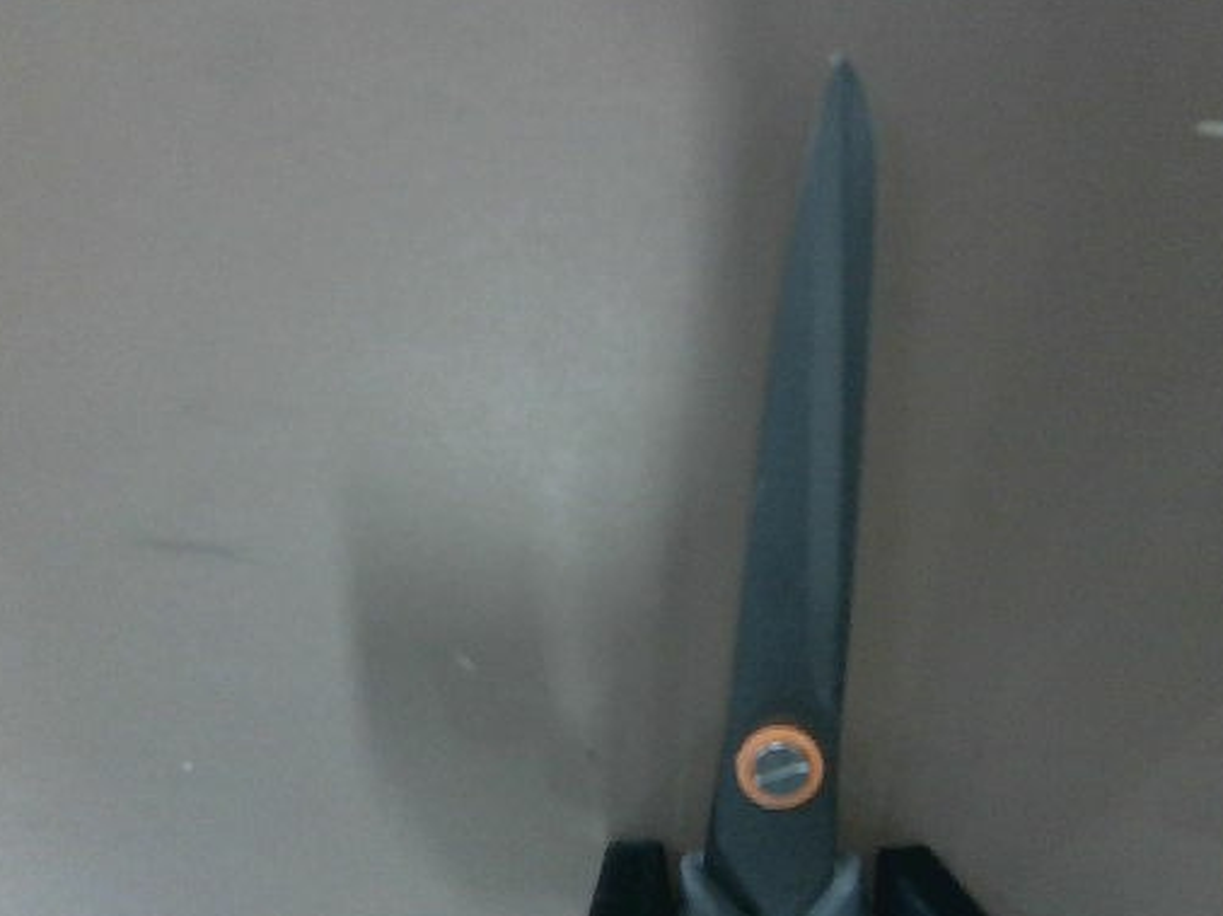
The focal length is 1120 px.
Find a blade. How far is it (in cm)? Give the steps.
Pixel: (772, 856)
Edge pixels: (754, 493), (855, 501)
Apparent size = sqrt((855 - 754)^2 + (501 - 493)^2) = 101 px
Actual size ≈ 1.2 cm
Distance = focal length * actual size / apparent size = 1120 * 1.2 / 101 = 13.3 cm
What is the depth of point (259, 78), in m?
0.13
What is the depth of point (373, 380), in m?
0.14
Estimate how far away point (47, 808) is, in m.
0.15
